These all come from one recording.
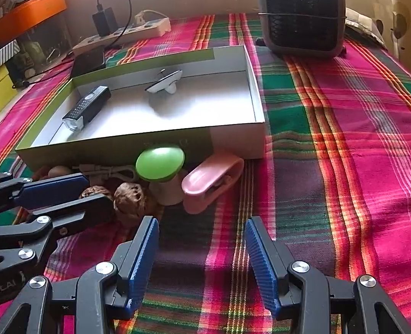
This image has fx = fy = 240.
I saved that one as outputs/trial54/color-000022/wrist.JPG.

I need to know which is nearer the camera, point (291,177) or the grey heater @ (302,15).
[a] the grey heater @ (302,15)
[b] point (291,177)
b

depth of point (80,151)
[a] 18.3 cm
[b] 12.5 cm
a

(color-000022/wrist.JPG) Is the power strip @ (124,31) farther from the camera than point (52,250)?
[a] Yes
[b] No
a

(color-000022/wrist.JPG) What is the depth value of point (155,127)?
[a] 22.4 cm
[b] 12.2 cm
a

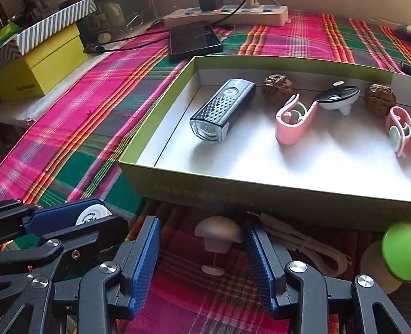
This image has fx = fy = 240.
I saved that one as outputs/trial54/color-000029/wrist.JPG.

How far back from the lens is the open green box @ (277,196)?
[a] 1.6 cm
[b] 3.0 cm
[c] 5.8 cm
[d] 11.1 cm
d

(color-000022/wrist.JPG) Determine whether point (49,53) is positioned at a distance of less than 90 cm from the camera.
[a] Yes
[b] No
a

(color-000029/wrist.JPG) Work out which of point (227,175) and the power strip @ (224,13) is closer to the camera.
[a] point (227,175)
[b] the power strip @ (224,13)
a

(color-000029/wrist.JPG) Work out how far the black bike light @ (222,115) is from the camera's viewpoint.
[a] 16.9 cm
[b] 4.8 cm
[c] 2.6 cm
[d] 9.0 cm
a

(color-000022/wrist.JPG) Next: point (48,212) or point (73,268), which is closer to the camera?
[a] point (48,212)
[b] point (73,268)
a

